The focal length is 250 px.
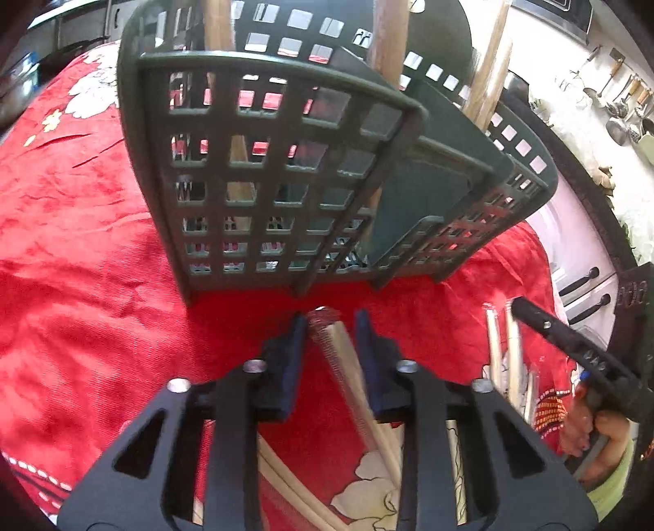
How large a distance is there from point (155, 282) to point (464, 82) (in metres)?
0.197

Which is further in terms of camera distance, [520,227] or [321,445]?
[520,227]

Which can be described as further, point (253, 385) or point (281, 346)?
point (281, 346)

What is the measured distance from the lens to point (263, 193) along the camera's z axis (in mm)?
65

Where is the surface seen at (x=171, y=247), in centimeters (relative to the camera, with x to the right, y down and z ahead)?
(-5.2, -0.4, 7.2)

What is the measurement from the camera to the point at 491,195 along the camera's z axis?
85 millimetres

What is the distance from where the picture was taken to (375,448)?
9.6 cm

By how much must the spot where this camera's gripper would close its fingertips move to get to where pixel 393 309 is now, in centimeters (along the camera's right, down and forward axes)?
(4.0, -0.6, 1.4)

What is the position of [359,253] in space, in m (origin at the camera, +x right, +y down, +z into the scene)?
(0.017, -0.004, 0.132)

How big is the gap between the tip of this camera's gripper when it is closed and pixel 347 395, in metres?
0.039

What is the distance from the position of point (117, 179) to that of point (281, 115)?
0.466 ft

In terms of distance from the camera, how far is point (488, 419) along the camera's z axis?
4.8cm

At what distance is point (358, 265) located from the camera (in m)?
0.132

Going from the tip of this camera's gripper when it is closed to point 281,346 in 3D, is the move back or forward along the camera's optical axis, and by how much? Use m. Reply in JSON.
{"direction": "back", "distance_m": 0.042}

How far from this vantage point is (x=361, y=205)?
0.079 metres

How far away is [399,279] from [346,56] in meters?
0.131

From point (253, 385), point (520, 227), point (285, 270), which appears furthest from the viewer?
point (520, 227)

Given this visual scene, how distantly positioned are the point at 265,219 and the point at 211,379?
0.232 ft

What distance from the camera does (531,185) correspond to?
0.088m

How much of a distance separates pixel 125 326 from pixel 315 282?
9.8 centimetres

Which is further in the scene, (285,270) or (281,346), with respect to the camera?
(285,270)

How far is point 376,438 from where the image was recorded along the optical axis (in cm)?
9.6

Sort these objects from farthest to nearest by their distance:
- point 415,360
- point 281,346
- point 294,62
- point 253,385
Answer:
point 415,360, point 281,346, point 253,385, point 294,62

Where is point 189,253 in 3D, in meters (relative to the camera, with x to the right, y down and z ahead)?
(-0.049, -0.003, 0.080)

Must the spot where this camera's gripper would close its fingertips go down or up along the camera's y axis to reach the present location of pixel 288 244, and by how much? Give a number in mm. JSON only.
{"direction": "up", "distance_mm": 41}

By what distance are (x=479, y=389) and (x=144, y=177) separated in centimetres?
10.9

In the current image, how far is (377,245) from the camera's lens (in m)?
0.129
